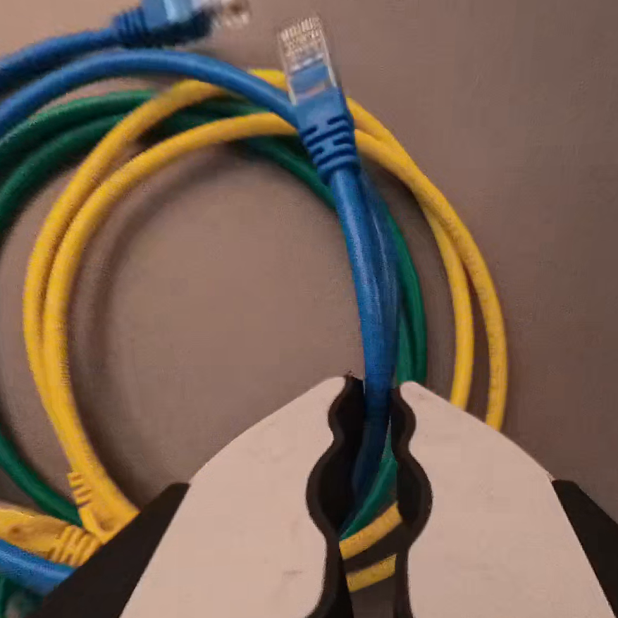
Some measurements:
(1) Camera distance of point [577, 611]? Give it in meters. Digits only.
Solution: 0.062
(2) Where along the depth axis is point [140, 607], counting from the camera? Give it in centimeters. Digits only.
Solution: 7.1
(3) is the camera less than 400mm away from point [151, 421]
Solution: yes
